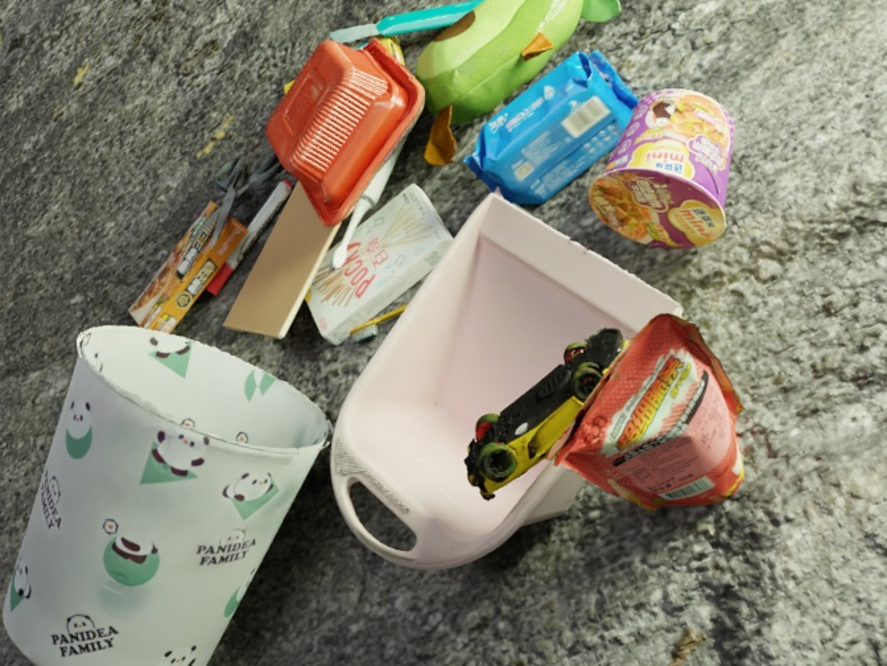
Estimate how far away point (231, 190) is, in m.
1.298
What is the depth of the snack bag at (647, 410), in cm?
84.3
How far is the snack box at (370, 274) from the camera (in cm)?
117.9
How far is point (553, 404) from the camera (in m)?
0.845
